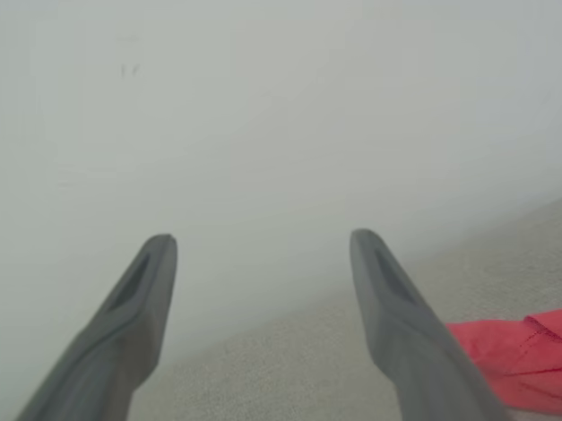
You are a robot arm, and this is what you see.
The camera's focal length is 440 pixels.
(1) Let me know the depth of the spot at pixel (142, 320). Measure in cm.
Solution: approximately 8.1 cm
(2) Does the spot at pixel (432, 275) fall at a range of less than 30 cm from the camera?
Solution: no
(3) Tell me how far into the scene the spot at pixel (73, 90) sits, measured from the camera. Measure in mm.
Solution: approximately 446 mm
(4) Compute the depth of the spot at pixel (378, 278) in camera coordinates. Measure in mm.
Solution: approximately 87 mm
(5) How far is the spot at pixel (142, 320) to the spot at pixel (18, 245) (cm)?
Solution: approximately 46.8 cm
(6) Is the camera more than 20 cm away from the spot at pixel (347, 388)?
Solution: yes
